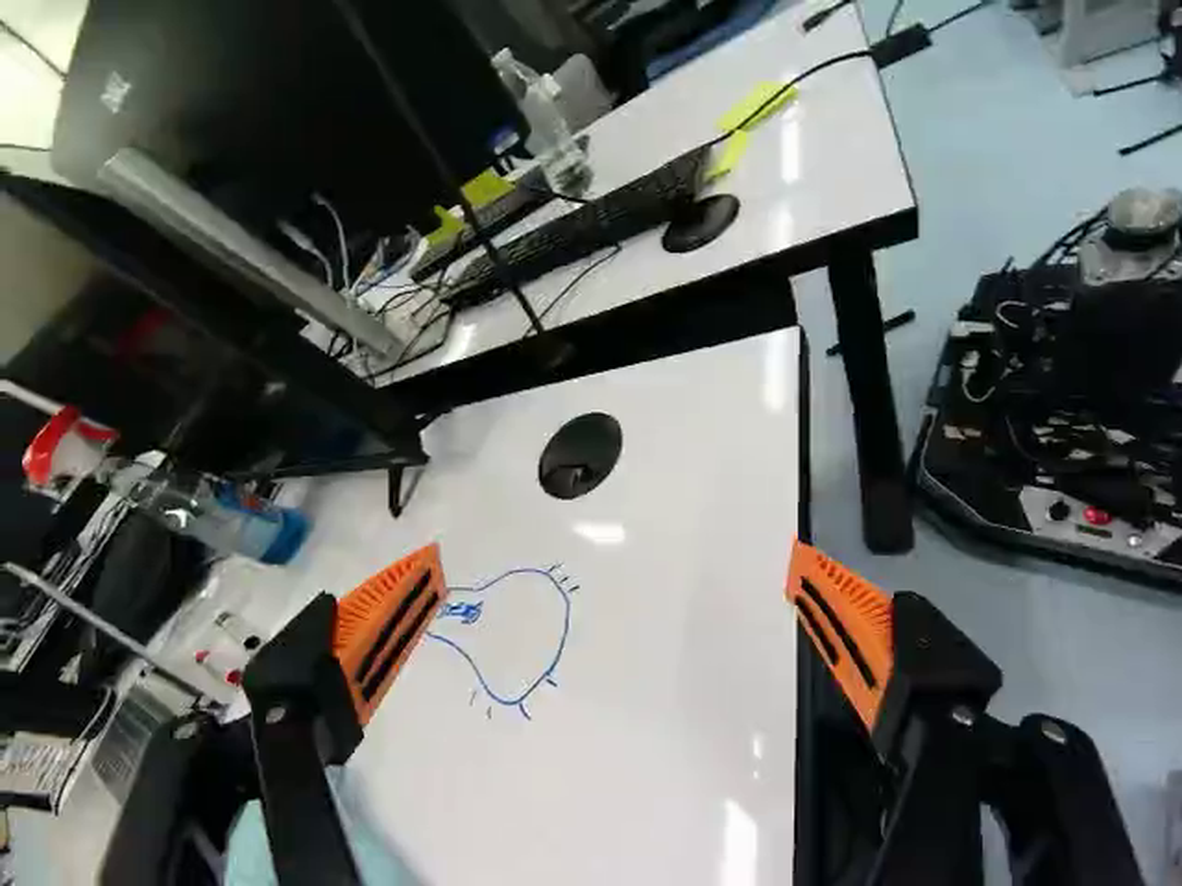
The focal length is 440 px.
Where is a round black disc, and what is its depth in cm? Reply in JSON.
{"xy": [578, 456], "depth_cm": 38.7}
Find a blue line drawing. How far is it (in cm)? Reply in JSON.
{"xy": [560, 637], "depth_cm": 30.7}
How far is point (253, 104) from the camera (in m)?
0.474
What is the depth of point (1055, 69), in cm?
138.5
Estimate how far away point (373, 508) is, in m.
0.540
